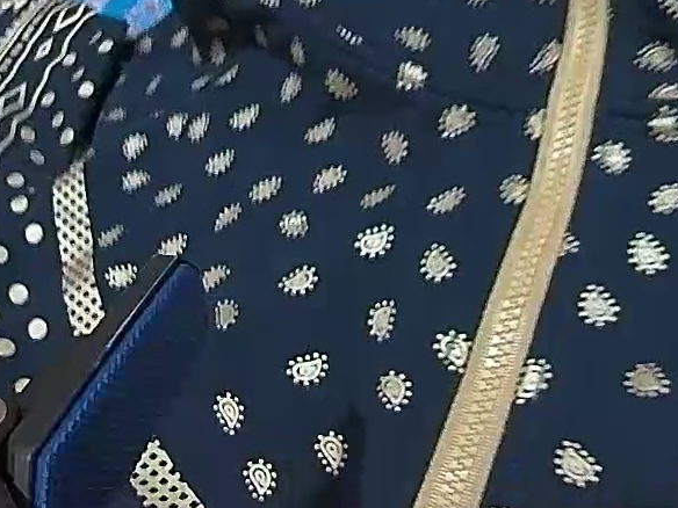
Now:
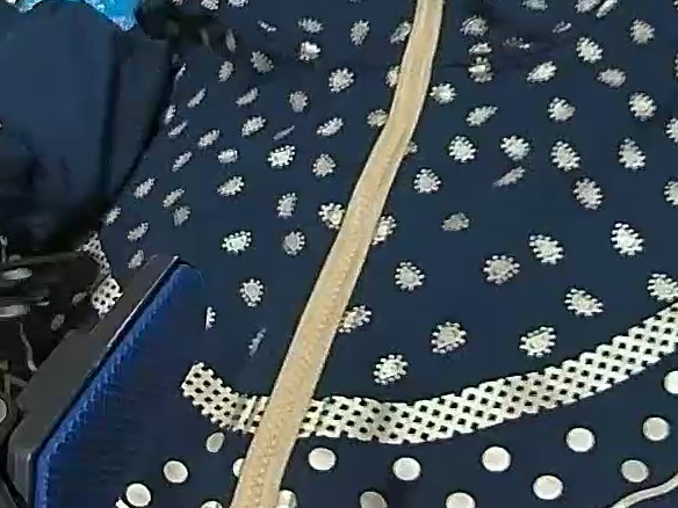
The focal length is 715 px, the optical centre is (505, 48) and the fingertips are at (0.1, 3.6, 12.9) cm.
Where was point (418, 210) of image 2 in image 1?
[586, 353]
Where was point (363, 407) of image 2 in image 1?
out of view
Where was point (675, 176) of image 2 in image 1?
out of view
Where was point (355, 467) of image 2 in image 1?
out of view
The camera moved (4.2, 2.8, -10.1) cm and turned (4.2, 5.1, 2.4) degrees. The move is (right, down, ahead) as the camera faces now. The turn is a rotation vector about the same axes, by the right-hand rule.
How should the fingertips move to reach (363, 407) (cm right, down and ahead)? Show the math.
In image 1: out of view, so can't triangulate
Estimated depth ≈ 20.2 cm
Right of the camera ≈ -4.5 cm
Down from the camera ≈ 11.3 cm
From the fingertips = (right, down, depth) - fingertips = (-4.5, 11.3, 20.2) - (0.1, 3.6, 12.9) = (-4.6, 7.7, 7.3) cm
Between the fingers? no
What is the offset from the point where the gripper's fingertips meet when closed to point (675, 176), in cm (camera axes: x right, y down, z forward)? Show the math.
In image 1: out of view, so can't triangulate
Estimated depth ≈ 26.4 cm
Right of the camera ≈ 6.5 cm
Down from the camera ≈ 4.9 cm
From the fingertips = (right, down, depth) - fingertips = (6.5, 4.9, 26.4) - (0.1, 3.6, 12.9) = (6.4, 1.3, 13.5) cm
Between the fingers? no
